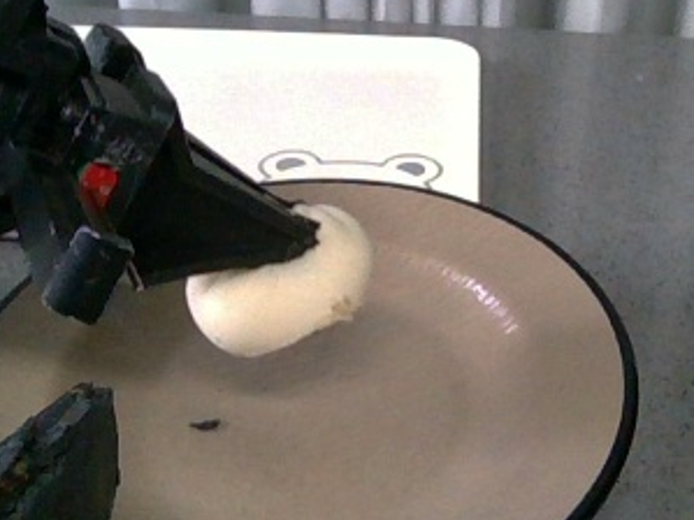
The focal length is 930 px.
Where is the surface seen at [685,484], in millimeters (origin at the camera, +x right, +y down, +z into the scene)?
(119, 78, 322)

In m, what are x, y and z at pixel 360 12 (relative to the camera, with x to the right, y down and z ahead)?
(0.011, -0.194, 0.717)

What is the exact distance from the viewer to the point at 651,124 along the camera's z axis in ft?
1.84

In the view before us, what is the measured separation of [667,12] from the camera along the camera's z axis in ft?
2.32

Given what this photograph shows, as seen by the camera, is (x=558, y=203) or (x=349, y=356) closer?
(x=349, y=356)

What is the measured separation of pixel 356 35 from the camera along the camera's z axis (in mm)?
652

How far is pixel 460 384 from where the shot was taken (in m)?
0.34

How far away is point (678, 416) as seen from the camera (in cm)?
35.0

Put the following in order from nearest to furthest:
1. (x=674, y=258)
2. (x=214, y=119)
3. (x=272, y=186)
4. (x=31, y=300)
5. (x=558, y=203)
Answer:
1. (x=31, y=300)
2. (x=272, y=186)
3. (x=674, y=258)
4. (x=558, y=203)
5. (x=214, y=119)

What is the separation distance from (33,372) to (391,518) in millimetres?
129

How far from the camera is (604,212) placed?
1.559 ft

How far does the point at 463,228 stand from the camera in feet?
1.23

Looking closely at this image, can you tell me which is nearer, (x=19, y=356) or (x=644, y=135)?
(x=19, y=356)

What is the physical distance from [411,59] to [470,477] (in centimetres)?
39.8

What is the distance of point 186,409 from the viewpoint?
1.121 feet

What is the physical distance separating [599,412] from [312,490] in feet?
0.32

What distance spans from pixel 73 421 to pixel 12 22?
161mm

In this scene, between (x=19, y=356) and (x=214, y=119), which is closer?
(x=19, y=356)

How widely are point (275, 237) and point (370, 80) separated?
0.34 meters

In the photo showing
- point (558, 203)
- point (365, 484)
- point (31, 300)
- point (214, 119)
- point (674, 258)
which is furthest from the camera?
point (214, 119)

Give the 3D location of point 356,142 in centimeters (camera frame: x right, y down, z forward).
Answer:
(0.6, -6.9, 54.0)

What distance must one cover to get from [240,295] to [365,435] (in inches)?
2.72

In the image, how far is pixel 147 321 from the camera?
35.8 centimetres
